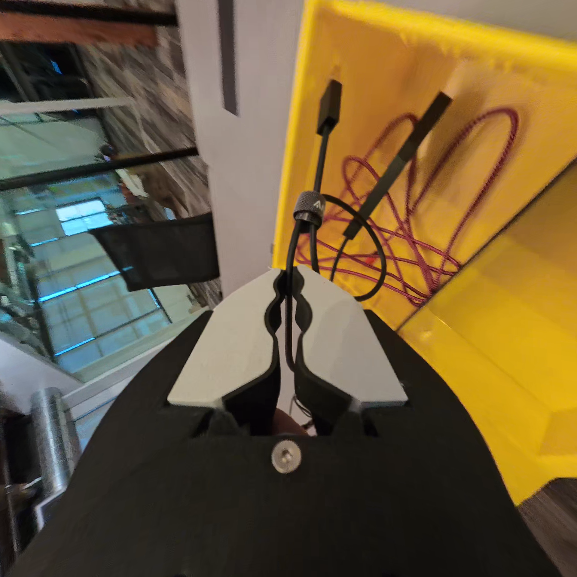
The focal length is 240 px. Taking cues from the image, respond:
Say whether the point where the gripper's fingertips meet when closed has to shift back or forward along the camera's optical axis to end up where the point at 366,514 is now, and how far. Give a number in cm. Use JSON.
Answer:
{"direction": "back", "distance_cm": 10.1}

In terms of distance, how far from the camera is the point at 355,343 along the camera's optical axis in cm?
7.9

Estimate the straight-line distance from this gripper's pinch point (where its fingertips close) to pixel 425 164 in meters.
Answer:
0.162

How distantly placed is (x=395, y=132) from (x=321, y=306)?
0.202 meters

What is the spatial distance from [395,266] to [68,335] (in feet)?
21.593

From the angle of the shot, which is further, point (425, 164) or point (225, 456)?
point (425, 164)

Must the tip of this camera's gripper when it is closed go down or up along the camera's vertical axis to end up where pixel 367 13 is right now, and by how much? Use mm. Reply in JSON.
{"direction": "up", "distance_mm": 114}

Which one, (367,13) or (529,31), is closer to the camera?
(367,13)

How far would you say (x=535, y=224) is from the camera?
0.548 ft

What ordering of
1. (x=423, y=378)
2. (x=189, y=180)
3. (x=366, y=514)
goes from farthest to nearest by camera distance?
(x=189, y=180) > (x=423, y=378) > (x=366, y=514)

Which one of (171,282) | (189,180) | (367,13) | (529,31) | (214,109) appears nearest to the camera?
(367,13)

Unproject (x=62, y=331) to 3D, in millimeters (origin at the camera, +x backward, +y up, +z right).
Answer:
(-4925, -877, -4589)

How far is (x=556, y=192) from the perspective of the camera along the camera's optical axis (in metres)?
0.153

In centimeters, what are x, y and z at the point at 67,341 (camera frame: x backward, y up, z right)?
(-481.3, -106.1, -439.5)

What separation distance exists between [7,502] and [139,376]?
453.0 centimetres

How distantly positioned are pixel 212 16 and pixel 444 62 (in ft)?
1.155

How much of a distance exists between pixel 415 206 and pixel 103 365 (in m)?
5.547

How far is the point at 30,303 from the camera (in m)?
4.554

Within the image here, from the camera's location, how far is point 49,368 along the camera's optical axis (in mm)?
3477

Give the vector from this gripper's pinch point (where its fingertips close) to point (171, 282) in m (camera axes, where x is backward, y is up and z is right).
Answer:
(-1.084, 0.021, -0.592)

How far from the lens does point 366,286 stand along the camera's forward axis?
0.272 m

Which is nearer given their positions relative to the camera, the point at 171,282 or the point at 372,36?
the point at 372,36

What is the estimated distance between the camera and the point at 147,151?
3634 mm

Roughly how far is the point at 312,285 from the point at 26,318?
6.050 metres

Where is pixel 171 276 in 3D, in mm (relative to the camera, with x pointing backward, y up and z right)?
(-1183, 57, -571)

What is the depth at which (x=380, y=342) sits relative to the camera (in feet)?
0.262

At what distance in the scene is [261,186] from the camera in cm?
42.6
